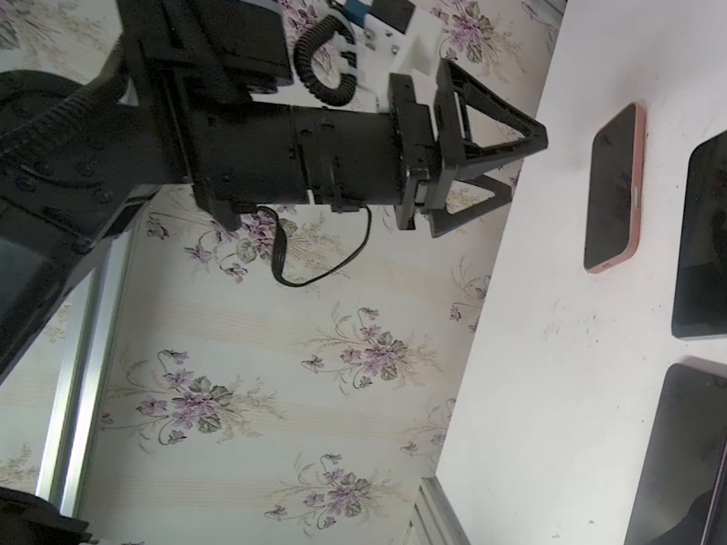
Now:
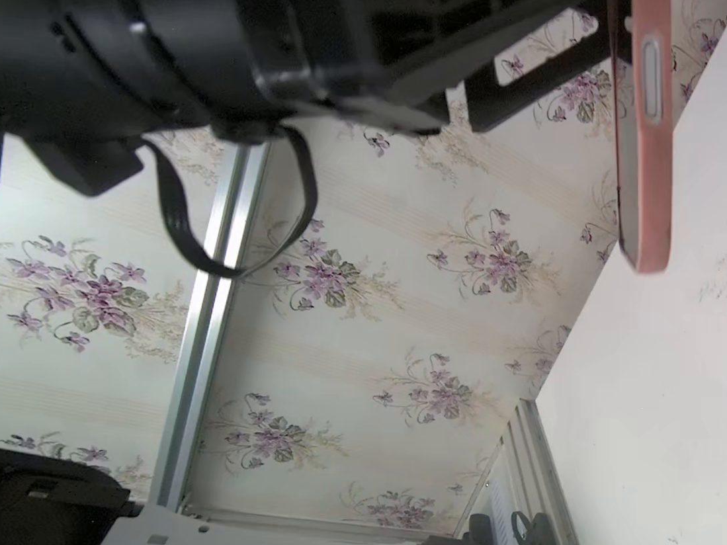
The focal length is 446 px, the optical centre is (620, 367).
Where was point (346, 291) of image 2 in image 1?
[220, 414]
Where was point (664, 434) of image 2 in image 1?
[537, 454]
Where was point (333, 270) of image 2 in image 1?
[203, 397]
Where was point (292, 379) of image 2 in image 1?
[168, 517]
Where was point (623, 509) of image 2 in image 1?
[517, 531]
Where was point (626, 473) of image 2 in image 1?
[515, 499]
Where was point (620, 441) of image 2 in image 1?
[507, 476]
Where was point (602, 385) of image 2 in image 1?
[487, 435]
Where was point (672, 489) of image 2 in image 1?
[549, 495]
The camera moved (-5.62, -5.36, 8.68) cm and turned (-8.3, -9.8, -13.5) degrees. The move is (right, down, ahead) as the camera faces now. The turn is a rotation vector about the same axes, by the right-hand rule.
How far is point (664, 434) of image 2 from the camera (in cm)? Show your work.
Match in image 1: (537, 454)
Lens distortion: small
With the camera's turn undone = (537, 454) rotated by (8.3, 9.8, 13.5) degrees = (604, 376)
Disparity in x = 604 - 664 = -60 px
Pixels from centre = 604 - 620 = -16 px
Depth = (focal length × move right - pixels from centre × move ahead) / disparity = (446 × (-5.62) - (-16) × 8.68) / (-60) = (-2506.52 - (-138.88)) / (-60) = -2367.64 / (-60) = 39.5 cm
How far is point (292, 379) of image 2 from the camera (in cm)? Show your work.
Match in image 1: (168, 517)
Lens distortion: small, but non-square pixels can throw off triangulation
Depth ≈ 58.6 cm
